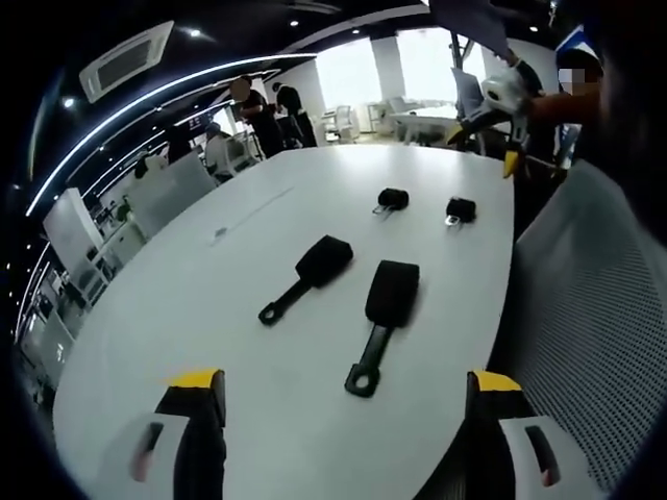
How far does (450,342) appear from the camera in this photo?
0.656 ft

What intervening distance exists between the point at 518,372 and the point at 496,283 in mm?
120

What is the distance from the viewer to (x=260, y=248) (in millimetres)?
384

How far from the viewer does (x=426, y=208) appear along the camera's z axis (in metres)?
0.37

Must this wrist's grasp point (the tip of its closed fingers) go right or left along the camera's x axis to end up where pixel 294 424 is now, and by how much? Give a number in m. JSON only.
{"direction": "left", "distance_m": 0.051}

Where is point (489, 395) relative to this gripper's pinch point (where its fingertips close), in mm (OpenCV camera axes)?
(59, -3, -49)

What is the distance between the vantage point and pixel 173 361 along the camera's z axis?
0.774 ft

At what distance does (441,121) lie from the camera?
152.5cm

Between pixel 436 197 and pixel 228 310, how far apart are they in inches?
16.54

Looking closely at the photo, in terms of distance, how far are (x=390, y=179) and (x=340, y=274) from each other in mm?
304

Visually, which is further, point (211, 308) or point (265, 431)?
point (211, 308)

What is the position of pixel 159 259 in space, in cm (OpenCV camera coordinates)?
(-52.7, -1.5, 47.2)

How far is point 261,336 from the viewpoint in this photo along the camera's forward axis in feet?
0.82

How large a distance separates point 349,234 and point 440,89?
13.332 feet

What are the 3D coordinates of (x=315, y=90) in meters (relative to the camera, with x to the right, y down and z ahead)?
(-0.577, -3.580, 3.443)

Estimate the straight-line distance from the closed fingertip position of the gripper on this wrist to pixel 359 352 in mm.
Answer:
106

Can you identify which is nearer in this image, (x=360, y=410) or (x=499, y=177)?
(x=360, y=410)

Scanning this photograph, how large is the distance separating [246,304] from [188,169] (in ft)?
3.42

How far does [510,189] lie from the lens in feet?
1.25

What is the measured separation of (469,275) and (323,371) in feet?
0.69

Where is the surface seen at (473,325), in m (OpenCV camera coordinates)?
(0.142, 0.066, 0.205)

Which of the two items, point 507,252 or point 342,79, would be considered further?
point 342,79

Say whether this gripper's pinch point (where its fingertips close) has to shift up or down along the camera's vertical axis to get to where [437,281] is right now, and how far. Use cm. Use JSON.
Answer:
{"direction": "up", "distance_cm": 3.8}

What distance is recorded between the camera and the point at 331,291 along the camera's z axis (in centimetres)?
28.2

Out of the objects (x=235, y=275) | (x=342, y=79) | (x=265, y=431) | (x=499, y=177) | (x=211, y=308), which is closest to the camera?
(x=265, y=431)

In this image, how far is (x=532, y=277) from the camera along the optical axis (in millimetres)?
212

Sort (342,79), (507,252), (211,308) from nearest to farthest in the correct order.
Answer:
(507,252)
(211,308)
(342,79)
